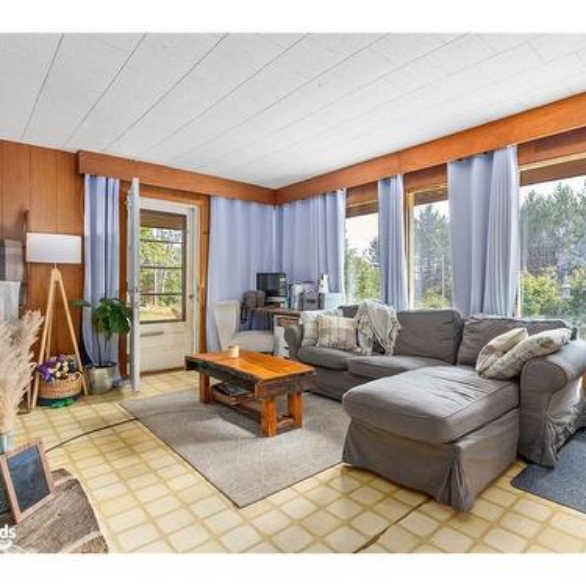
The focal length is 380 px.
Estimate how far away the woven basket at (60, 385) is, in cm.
327.3
